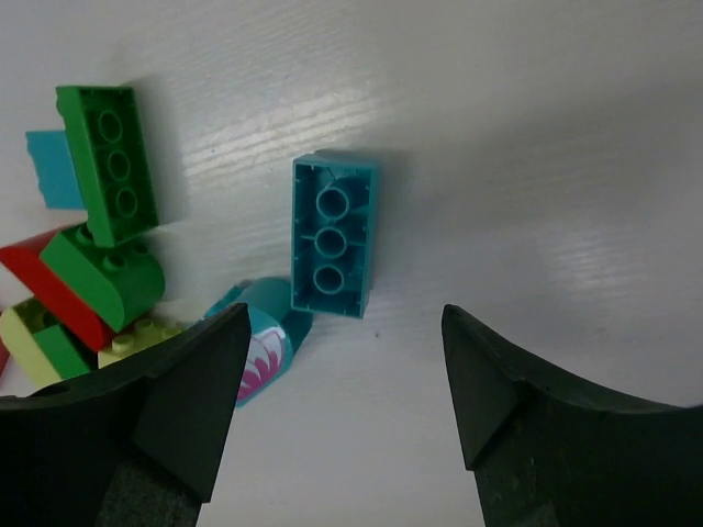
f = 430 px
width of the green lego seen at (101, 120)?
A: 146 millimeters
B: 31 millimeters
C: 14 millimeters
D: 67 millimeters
B
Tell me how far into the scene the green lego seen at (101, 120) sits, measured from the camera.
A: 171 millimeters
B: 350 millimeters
A
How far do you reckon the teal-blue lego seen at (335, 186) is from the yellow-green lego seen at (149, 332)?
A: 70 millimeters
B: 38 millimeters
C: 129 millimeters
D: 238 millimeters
C
